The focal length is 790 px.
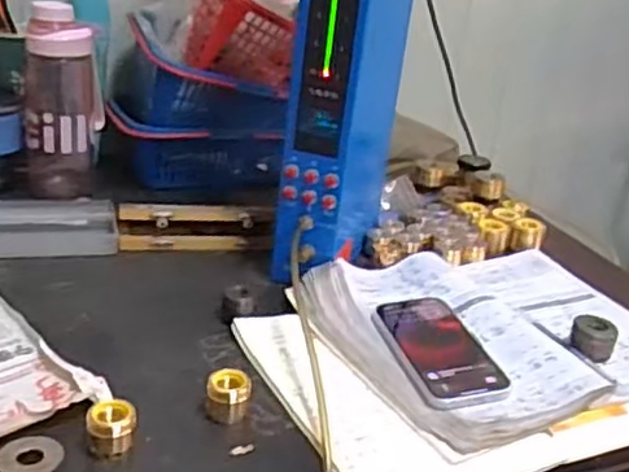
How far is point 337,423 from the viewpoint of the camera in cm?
59.4

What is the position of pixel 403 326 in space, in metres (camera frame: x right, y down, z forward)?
(0.081, 0.081, 0.703)

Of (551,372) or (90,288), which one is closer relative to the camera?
(551,372)

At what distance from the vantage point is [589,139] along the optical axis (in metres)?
1.342

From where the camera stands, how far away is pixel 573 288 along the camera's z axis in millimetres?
832

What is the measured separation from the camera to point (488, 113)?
1255 mm

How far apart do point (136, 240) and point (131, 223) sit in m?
0.027

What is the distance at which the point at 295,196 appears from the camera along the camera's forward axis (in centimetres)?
74.7

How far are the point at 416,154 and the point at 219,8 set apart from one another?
35.3cm

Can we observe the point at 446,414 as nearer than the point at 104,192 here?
Yes

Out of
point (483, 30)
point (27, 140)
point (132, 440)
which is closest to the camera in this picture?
point (132, 440)

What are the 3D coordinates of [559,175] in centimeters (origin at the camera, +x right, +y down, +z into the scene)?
(42.0, -10.3, 132.8)

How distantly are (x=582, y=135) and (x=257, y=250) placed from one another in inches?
29.25

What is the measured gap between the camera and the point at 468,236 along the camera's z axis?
891 millimetres

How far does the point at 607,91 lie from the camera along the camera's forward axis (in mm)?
1326

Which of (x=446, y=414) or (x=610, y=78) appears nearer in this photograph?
(x=446, y=414)

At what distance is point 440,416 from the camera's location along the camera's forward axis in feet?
1.947

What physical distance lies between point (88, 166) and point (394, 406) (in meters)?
0.539

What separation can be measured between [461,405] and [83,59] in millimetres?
554

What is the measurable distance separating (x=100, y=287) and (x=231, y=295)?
12.9cm

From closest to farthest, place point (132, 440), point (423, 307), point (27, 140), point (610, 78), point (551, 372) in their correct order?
point (132, 440) < point (551, 372) < point (423, 307) < point (27, 140) < point (610, 78)

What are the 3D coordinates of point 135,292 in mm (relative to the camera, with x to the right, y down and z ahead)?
(-165, 52, 733)

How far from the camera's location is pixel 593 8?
126.1 cm
